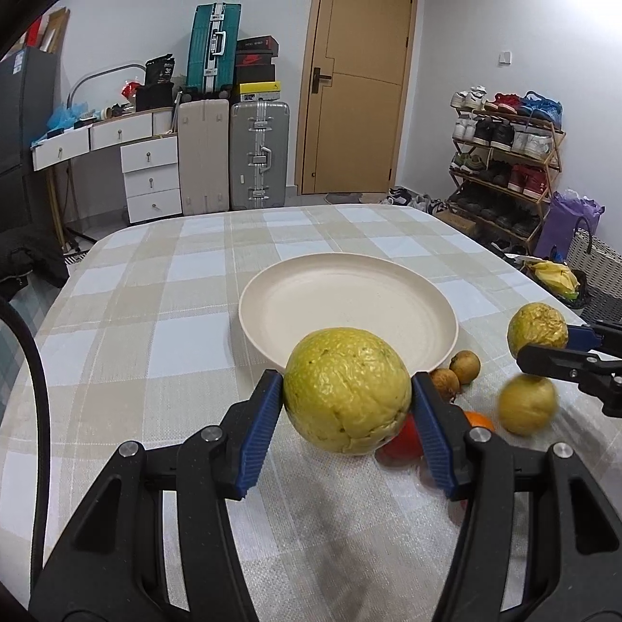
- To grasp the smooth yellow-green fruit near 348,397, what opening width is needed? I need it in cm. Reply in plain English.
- Looks like 4.9 centimetres.
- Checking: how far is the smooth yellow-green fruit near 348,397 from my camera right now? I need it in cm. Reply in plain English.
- It's 9.7 centimetres away.
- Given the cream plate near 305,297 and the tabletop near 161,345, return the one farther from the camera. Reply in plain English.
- The cream plate, I'd say.
